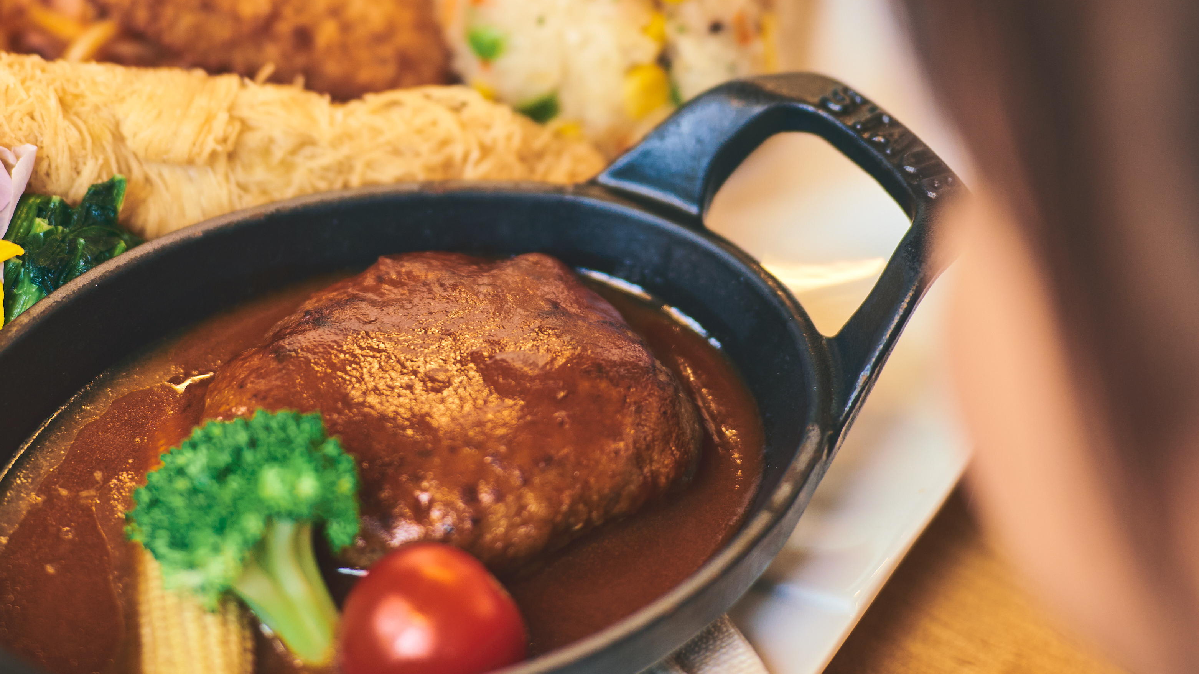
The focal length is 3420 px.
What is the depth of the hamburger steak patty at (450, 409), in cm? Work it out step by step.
Edges: (202, 415), (699, 415)
Physical span ≈ 7.5 cm
Span in the image = 699 − 202 = 497 px
Distance from the camera = focal length × physical span / span in the image = 3420 × 7.5 / 497 = 51.6 cm
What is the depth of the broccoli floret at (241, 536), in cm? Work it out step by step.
Edges: (311, 413), (311, 664)
Physical span ≈ 3.6 cm
Span in the image = 664 − 413 = 251 px
Distance from the camera = focal length × physical span / span in the image = 3420 × 3.6 / 251 = 49.1 cm
